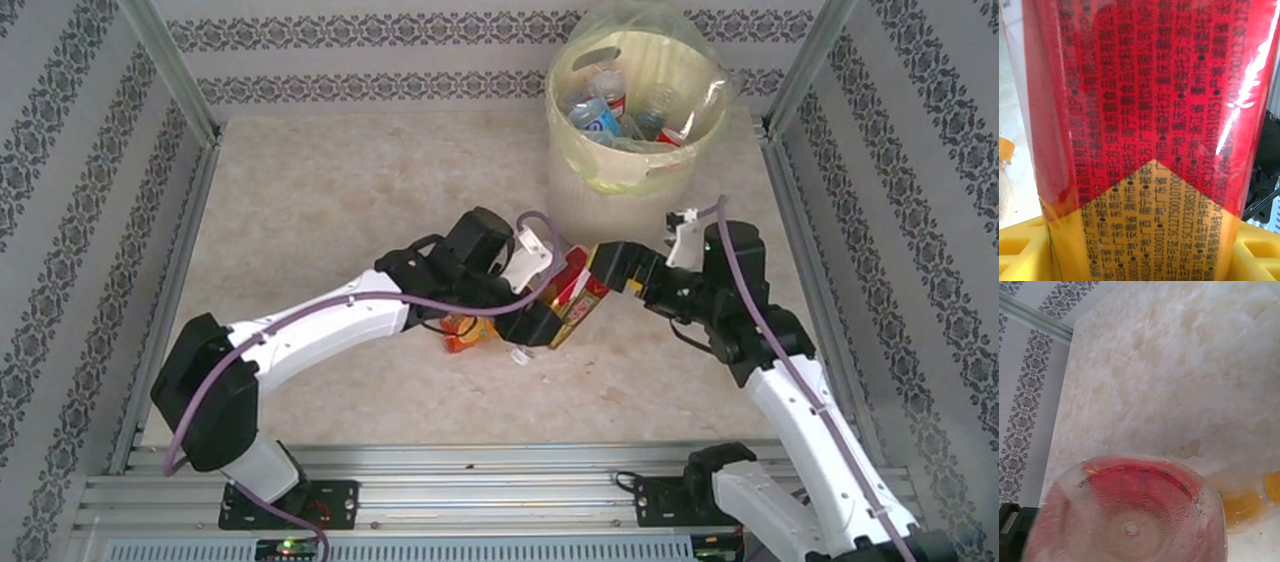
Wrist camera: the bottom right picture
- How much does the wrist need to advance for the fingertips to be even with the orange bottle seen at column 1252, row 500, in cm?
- Roughly 18.0 cm.
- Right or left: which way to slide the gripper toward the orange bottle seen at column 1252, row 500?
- Right.
